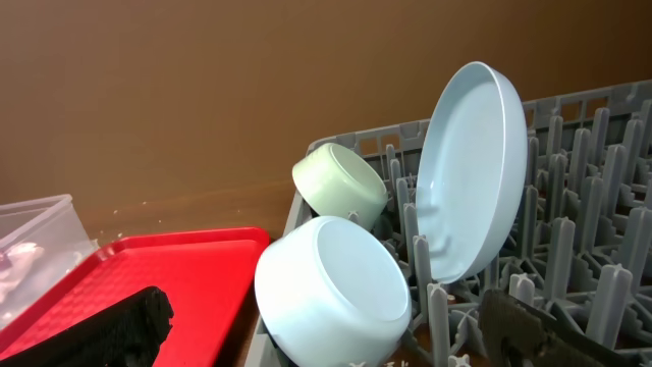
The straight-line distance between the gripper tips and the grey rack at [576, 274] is 29.5 cm.
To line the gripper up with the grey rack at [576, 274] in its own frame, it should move 21.9 cm to the right and 12.0 cm down.
